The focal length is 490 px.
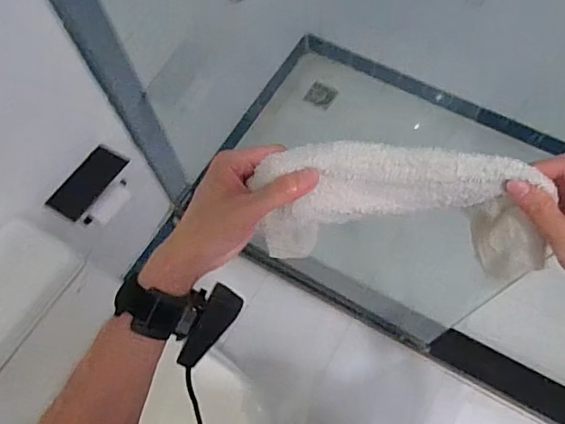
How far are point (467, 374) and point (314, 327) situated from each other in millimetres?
430

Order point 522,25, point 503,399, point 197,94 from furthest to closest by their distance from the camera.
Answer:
point 522,25
point 503,399
point 197,94

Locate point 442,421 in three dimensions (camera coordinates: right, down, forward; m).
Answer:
(0.420, 0.551, 1.300)

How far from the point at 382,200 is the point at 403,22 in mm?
1394

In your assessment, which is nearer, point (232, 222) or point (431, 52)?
point (232, 222)

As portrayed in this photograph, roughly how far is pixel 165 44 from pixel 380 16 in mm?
856

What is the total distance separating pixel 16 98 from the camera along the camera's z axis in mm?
778

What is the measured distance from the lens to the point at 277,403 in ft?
4.402

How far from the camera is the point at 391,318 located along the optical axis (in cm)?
139.1

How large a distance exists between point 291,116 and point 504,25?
0.733m

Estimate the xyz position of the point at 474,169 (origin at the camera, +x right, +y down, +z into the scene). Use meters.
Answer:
(0.135, -0.030, 0.342)

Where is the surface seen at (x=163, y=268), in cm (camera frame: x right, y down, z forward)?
(-8.9, 4.3, 36.9)

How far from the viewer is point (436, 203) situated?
0.379m

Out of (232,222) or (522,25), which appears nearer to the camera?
(232,222)

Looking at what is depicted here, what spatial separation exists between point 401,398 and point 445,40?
43.00 inches

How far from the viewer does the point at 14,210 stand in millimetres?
893

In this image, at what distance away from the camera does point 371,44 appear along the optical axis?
1643 mm

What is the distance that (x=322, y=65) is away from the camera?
1.695 metres

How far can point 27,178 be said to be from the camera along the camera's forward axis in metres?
0.883

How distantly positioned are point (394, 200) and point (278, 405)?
110.8 centimetres

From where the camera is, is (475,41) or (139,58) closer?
(139,58)

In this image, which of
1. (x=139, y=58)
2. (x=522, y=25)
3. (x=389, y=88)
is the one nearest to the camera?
(x=139, y=58)

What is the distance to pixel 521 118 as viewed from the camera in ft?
5.066
